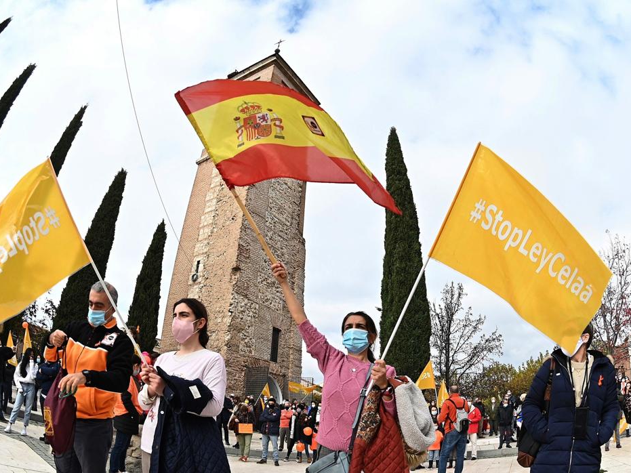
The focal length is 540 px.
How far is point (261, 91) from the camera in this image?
15.8 ft

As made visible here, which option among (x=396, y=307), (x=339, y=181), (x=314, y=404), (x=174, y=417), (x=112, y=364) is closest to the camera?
(x=174, y=417)

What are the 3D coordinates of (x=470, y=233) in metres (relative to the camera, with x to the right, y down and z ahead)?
(1.06, -0.02, 3.72)

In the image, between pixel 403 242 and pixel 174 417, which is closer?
pixel 174 417

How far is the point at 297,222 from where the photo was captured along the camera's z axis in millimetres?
28840

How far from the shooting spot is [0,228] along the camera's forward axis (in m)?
3.83

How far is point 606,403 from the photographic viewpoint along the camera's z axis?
3534 mm

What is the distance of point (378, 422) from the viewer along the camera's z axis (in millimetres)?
3094

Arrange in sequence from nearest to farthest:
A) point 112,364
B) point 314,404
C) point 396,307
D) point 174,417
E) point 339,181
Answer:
point 174,417
point 112,364
point 339,181
point 314,404
point 396,307

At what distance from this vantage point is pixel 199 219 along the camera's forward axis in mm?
27033

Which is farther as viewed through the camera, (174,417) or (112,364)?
(112,364)

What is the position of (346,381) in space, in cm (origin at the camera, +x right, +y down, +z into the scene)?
(19, 89, 335)

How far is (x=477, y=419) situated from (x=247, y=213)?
1083 centimetres

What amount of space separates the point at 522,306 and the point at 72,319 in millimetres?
19289

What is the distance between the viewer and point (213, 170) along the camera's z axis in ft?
93.8

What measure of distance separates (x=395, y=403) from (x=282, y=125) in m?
2.57

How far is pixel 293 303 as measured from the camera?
147 inches

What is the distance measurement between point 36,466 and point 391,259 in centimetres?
1620

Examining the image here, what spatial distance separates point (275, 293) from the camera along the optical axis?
26398 millimetres

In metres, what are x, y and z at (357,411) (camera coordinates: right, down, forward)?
(0.25, 1.02, 3.16)

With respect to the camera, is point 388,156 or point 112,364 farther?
point 388,156

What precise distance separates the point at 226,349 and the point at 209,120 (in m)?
19.1

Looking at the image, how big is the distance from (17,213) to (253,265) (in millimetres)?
21463
